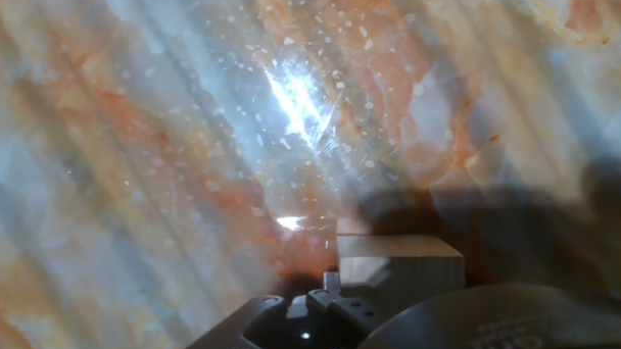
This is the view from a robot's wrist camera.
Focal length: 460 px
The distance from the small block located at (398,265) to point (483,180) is 92mm.
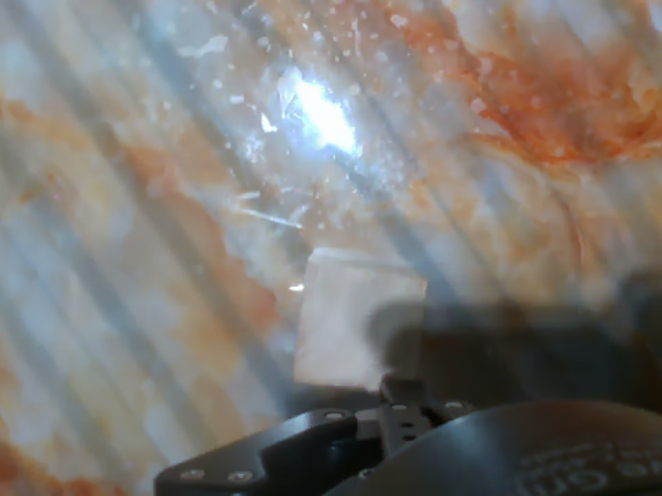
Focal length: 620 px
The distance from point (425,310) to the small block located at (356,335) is 35mm.
